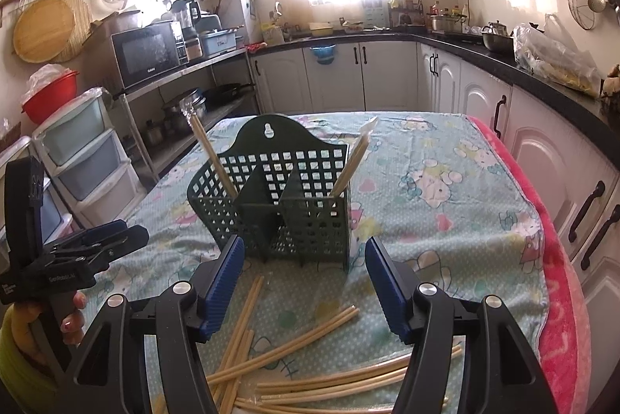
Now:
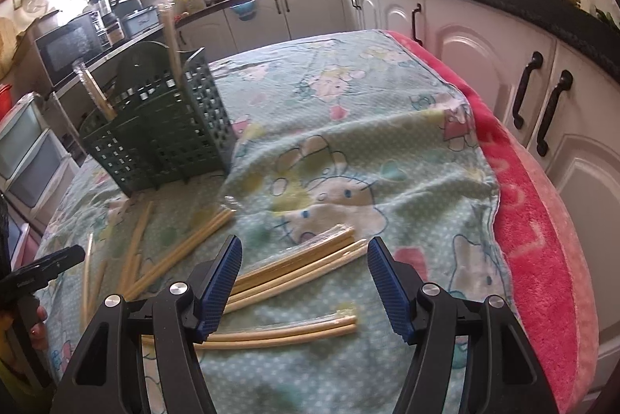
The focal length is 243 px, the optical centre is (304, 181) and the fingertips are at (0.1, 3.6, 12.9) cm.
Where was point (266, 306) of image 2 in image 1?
[384, 391]
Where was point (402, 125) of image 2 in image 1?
[495, 250]
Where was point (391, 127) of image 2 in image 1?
[488, 250]
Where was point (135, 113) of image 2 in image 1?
[275, 202]
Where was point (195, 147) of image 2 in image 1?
[325, 242]
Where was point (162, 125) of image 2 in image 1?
[302, 220]
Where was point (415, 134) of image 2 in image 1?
[502, 257]
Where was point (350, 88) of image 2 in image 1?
[451, 194]
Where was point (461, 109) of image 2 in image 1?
[537, 236]
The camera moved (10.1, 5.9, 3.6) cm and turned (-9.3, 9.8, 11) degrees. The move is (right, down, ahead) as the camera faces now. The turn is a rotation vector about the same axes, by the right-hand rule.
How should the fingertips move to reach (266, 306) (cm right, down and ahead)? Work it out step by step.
Match in image 1: (384, 391)
Lens distortion: too large to triangulate
Depth by eye: about 14.8 cm
Right of the camera: about -2.6 cm
Down from the camera: about 8.6 cm
Offset = (right, down, depth) - fingertips = (-2.6, 8.6, 14.8) - (0.1, 3.6, 12.9) = (-2.7, 5.0, 1.9) cm
Between the fingers? no
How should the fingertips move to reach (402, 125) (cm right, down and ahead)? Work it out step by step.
Match in image 1: (495, 250)
Lens distortion: too large to triangulate
Depth by eye: about 22.9 cm
Right of the camera: about 9.9 cm
Down from the camera: about -5.6 cm
Offset = (right, down, depth) - fingertips = (9.9, -5.6, 22.9) - (0.1, 3.6, 12.9) = (9.8, -9.2, 10.0) cm
Between the fingers? no
